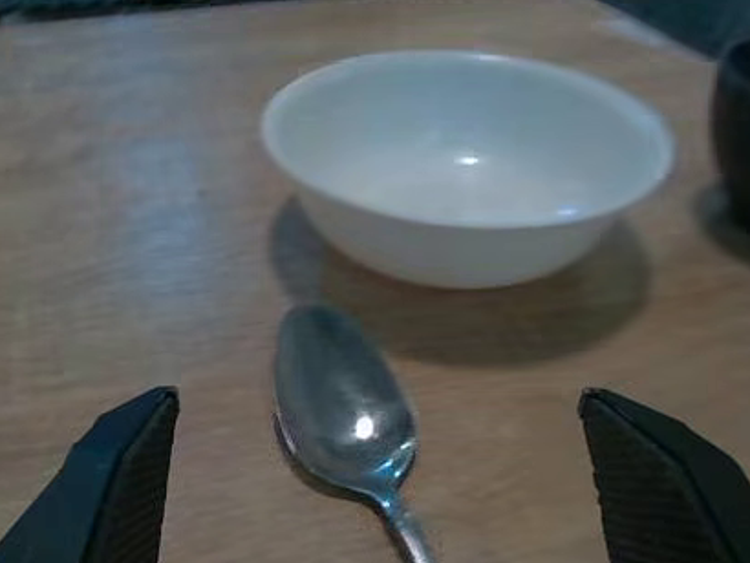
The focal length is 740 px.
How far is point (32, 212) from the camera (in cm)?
30.4
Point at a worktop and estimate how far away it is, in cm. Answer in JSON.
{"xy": [81, 105], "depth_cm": 39.4}
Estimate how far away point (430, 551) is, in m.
0.175
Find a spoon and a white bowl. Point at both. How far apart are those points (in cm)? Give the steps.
Spoon: pixel (353, 419), depth ≈ 20.0 cm
White bowl: pixel (467, 161), depth ≈ 31.6 cm
Offset in the image plane ≈ 10.9 cm
Depth offset = 31.6 − 20.0 = 11.6 cm
Distance = √(offset in the image plane² + depth offset²) = √(10.9² + 11.6²) = 15.9 cm
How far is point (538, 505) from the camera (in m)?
0.188
